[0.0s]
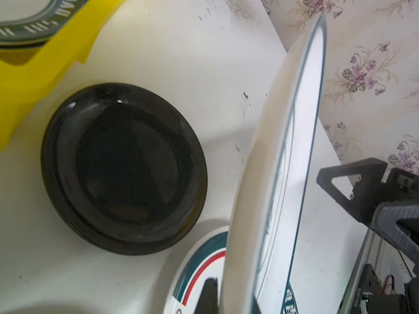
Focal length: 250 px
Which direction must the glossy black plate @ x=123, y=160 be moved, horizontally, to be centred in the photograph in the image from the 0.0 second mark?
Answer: right
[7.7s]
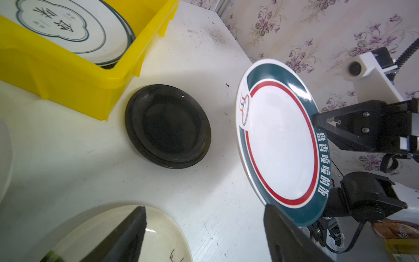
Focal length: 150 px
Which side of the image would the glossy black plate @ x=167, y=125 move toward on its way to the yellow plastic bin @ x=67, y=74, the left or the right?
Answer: left
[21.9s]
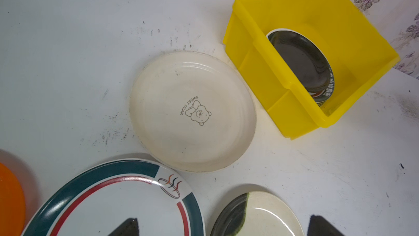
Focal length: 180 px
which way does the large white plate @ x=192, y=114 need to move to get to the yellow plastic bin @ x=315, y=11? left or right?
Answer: right
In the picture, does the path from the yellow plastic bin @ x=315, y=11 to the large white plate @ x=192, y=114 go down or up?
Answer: down
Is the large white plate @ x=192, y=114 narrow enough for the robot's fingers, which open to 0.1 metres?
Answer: no
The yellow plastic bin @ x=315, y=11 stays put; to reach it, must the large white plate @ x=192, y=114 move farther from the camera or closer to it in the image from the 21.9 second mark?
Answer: farther
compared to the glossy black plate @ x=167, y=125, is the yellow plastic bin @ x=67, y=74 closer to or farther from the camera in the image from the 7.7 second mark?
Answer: closer
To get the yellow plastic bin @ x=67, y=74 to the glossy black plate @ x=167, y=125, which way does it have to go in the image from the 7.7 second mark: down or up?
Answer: down
